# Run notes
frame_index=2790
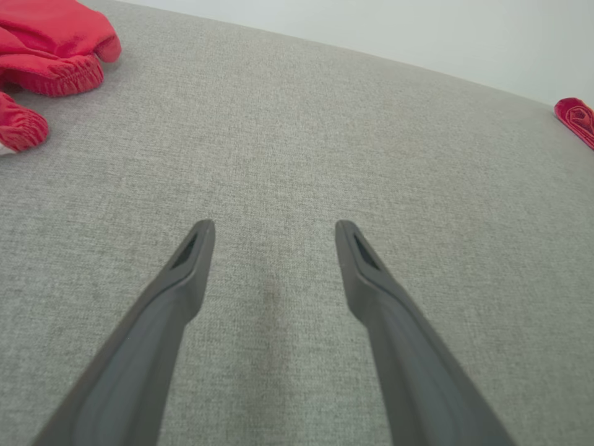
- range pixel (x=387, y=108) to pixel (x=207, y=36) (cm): 18.0
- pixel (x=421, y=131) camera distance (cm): 25.8
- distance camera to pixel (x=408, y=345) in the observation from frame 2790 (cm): 6.6
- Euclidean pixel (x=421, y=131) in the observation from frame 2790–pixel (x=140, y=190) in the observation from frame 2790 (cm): 22.2
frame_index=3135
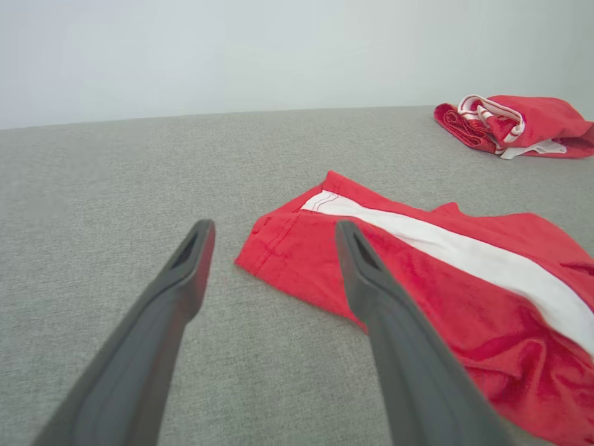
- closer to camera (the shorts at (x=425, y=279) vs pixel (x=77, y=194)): shorts at (x=425, y=279)
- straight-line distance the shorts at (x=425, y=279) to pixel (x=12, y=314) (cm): 27.6
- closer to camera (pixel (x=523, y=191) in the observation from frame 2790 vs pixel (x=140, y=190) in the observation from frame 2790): pixel (x=140, y=190) in the observation from frame 2790
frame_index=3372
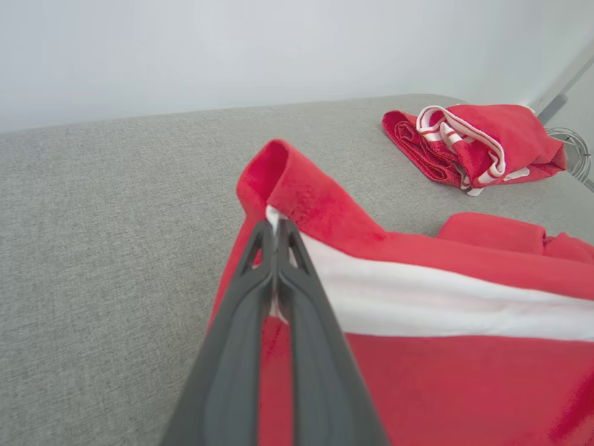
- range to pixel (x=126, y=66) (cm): 32.8
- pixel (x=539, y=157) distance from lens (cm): 32.2
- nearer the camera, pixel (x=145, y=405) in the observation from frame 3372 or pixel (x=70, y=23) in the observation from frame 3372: pixel (x=145, y=405) in the observation from frame 3372
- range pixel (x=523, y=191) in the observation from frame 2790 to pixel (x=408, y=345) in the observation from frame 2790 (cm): 24.0
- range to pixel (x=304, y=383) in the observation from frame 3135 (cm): 18.6
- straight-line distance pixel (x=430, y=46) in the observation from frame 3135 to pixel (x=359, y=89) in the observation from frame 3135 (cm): 16.2
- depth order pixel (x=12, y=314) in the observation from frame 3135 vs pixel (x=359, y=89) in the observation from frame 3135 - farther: pixel (x=359, y=89) in the observation from frame 3135
